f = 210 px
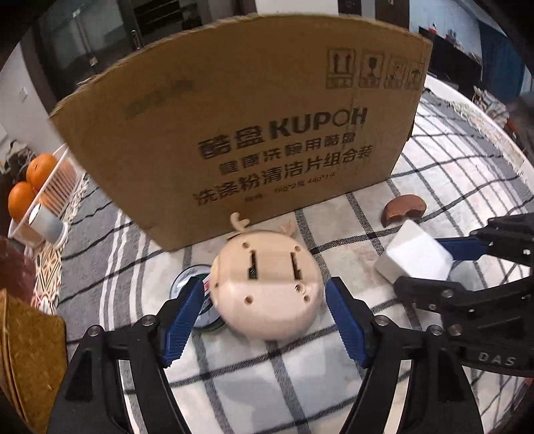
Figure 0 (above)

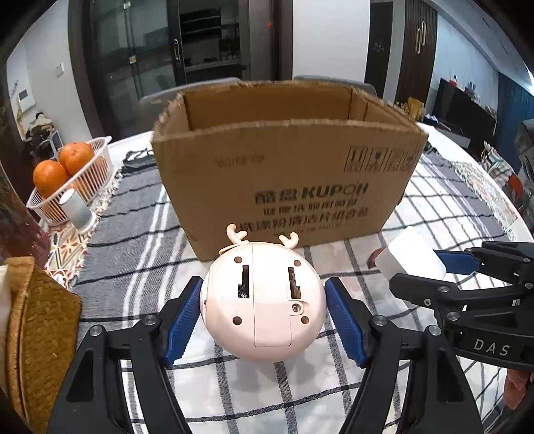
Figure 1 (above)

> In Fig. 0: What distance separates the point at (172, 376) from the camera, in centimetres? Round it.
11 cm
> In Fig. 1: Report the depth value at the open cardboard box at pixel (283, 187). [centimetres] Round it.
15 cm
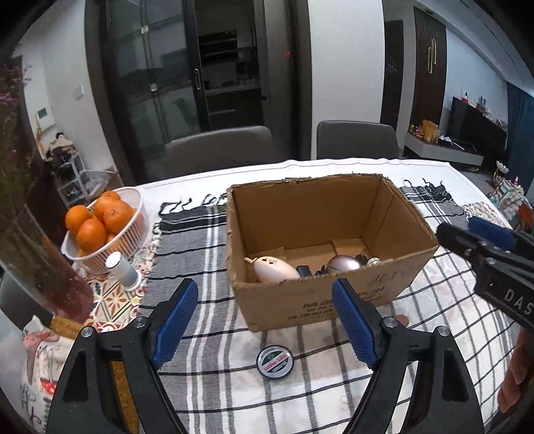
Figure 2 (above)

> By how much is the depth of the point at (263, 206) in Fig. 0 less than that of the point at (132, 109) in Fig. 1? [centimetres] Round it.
99 cm
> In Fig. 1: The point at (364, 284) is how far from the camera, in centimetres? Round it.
20 cm
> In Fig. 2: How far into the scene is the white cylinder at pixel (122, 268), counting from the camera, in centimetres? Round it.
29 cm
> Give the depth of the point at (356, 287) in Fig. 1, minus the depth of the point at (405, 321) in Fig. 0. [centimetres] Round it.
8 cm
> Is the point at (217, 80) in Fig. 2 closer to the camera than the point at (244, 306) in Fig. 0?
Nope
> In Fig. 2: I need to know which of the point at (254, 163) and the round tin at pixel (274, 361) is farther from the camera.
The point at (254, 163)
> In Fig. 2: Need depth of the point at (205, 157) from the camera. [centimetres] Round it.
62 cm
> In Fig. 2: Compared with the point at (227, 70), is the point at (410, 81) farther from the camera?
Nope
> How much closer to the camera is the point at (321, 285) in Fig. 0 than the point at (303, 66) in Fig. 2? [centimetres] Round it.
91 cm
